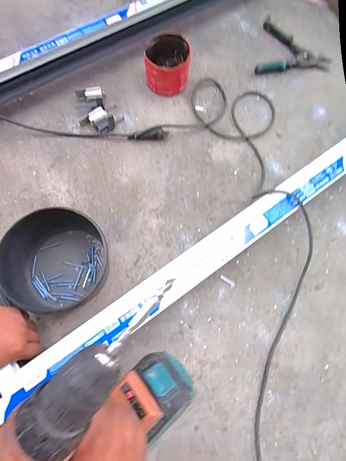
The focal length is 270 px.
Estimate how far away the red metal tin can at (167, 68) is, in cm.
67.7
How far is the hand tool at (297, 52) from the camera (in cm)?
73.5
